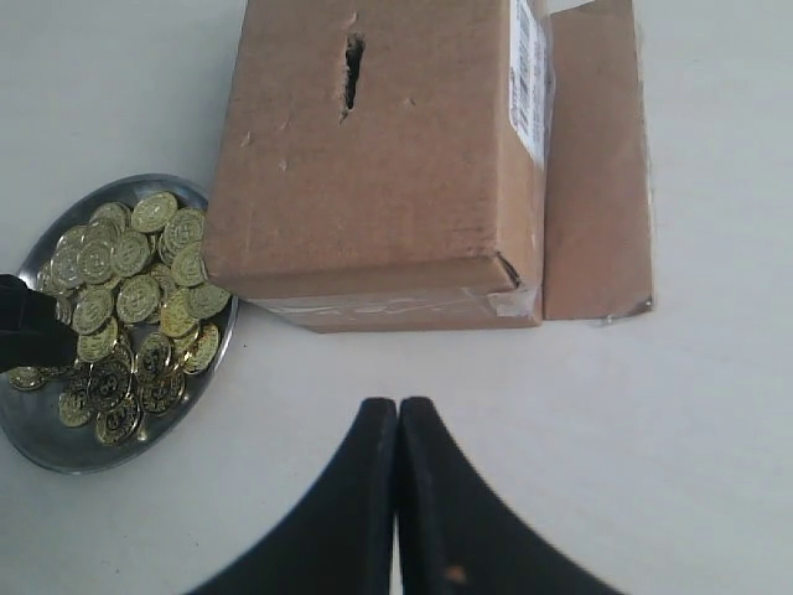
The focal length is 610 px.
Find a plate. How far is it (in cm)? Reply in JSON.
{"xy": [56, 446], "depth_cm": 39.7}
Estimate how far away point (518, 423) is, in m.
0.304
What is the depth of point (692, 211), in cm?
31.0
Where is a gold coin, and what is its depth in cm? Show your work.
Position in the image: (157, 207)
Opposite edges: (136, 229), (171, 194)
Size in the image = √((171 − 136)² + (229 − 194)²) = 49 px
True size ≈ 3.5 cm
Distance = focal length × true size / size in the image = 610 × 3.5 / 49 = 43.6 cm
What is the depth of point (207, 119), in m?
0.466
